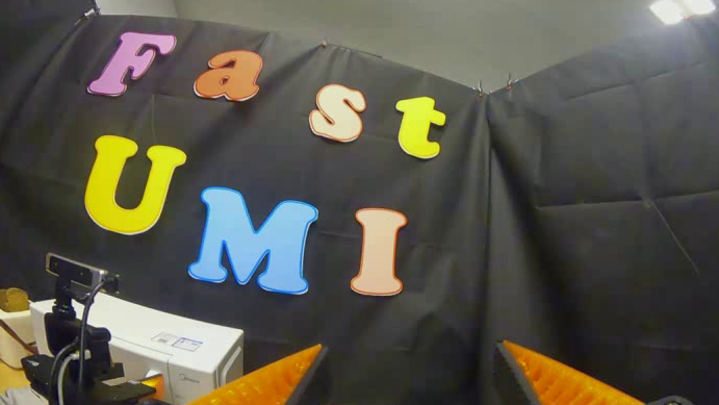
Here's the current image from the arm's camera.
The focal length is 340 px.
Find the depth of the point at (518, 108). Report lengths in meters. 0.917
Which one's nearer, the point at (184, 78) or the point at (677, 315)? point at (677, 315)
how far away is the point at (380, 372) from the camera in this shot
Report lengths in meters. 0.905
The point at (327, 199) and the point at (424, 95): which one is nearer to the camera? point at (327, 199)
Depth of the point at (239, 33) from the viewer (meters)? 1.016
